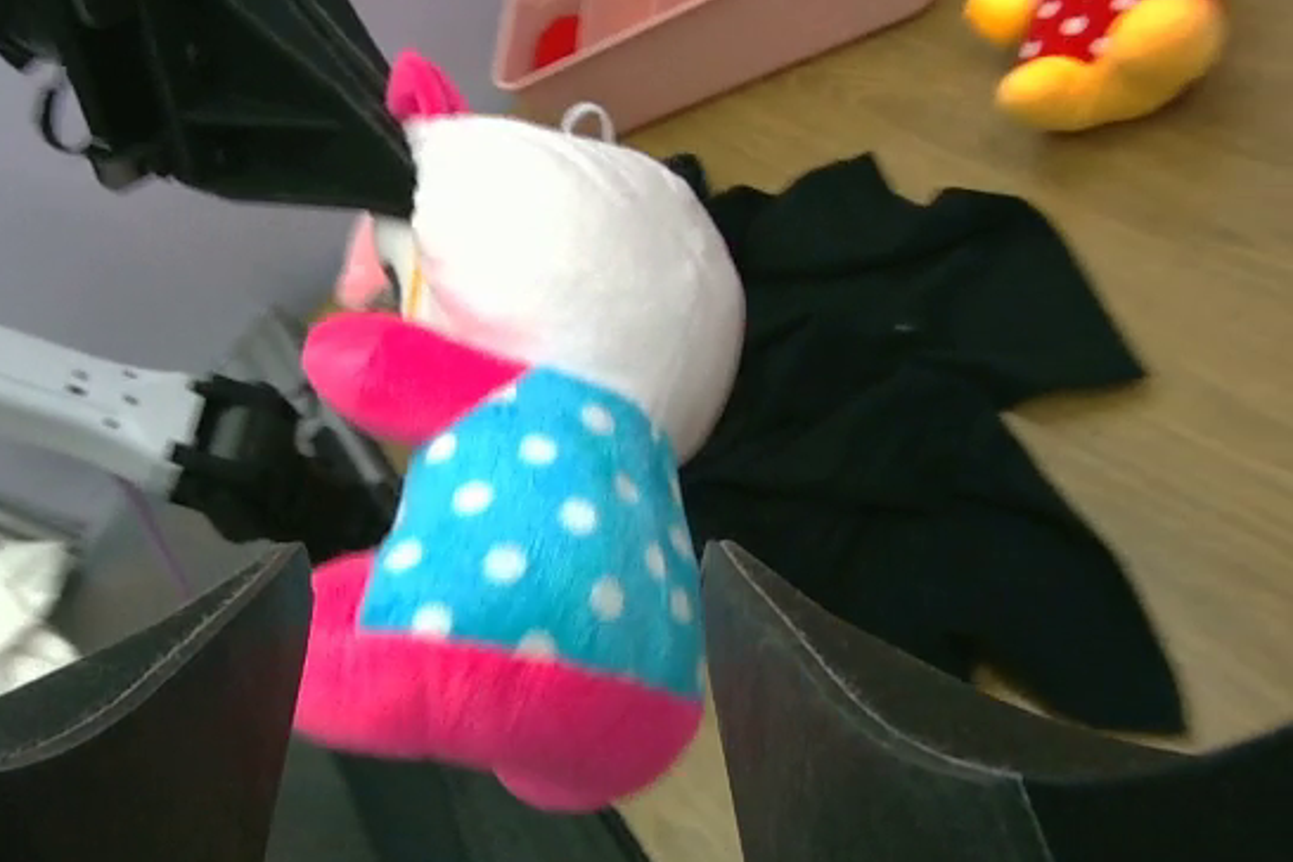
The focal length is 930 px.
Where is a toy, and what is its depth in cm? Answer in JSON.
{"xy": [517, 638], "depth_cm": 18.2}
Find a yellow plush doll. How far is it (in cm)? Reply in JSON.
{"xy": [1111, 15], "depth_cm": 43.8}
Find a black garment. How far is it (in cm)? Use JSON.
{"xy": [863, 465], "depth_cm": 43.6}
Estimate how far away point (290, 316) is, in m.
0.86
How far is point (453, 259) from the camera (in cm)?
22.3
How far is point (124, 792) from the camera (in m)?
0.08
